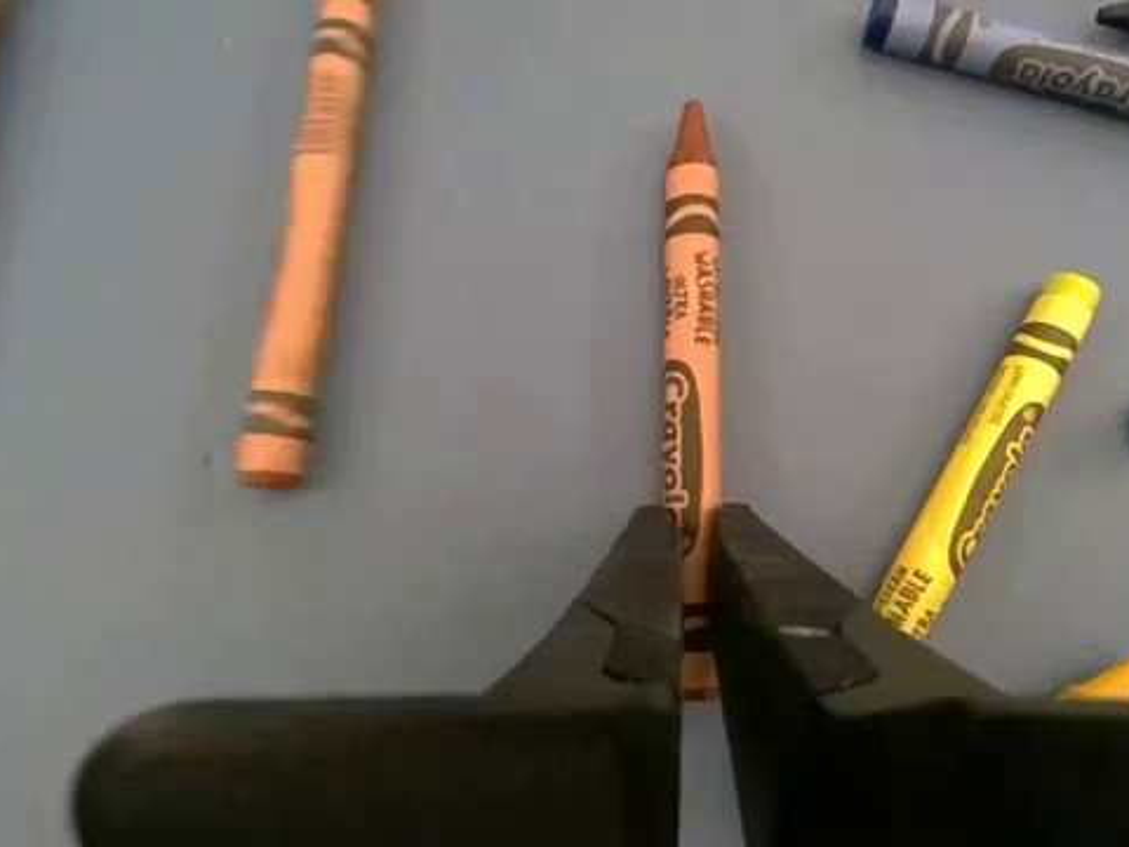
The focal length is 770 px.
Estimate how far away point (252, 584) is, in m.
0.11
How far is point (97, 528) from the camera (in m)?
0.11
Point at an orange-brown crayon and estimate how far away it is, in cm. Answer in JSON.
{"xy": [692, 212], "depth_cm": 11.5}
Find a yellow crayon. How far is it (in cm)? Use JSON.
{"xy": [974, 478], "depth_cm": 10.9}
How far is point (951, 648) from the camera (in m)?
0.11
